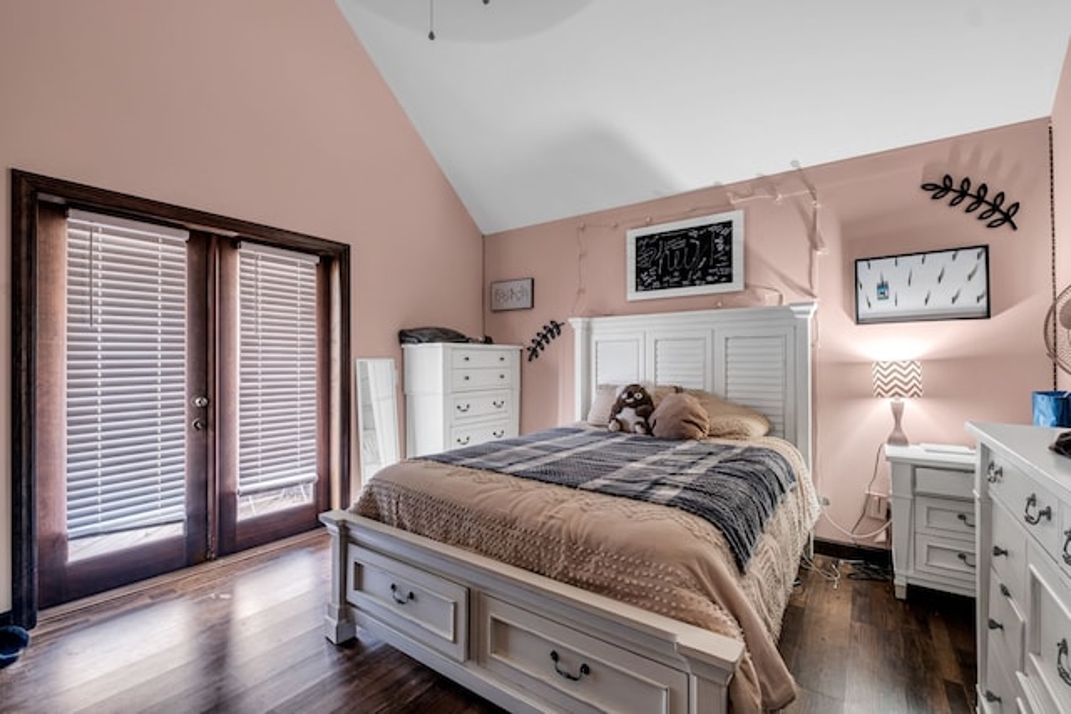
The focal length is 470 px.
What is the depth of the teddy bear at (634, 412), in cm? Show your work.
Edge pixels: (632, 383), (632, 433)
Real span ≈ 30.1 cm
Span in the image = 433 − 383 = 50 px
Depth = focal length × real span / span in the image = 470 × 30.1 / 50 = 282.9 cm
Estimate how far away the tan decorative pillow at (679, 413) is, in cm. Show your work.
Edge pixels: (649, 419), (709, 419)
Real span ≈ 33.0 cm
Span in the image = 709 − 649 = 60 px
Depth = focal length × real span / span in the image = 470 × 33.0 / 60 = 258.5 cm
